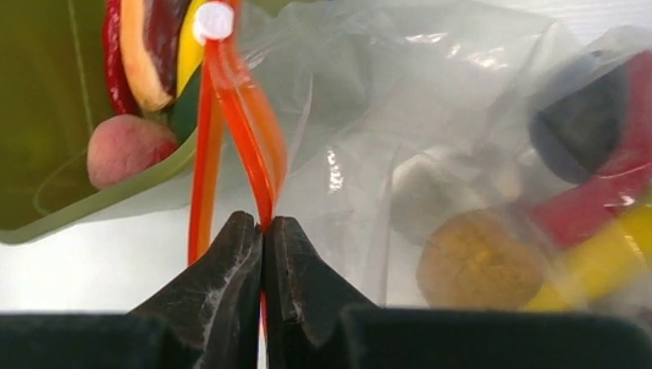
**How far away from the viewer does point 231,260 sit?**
Relative to the camera, point 231,260 sits at a depth of 4.2 in.

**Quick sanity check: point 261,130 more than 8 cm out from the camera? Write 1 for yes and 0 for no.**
1

